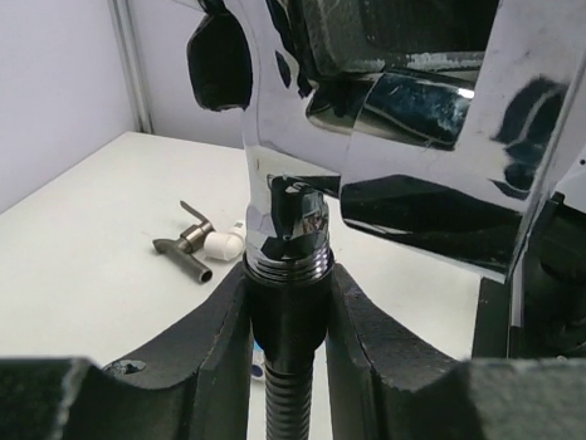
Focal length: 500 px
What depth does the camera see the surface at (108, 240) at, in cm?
Roughly 69.6 centimetres.
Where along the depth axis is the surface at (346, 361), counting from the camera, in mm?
Roughly 89 millimetres.
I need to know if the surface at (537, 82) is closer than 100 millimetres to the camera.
Yes.
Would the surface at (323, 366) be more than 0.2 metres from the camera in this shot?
Yes.
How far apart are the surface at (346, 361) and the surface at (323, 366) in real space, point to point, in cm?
Roughly 43.7 centimetres.
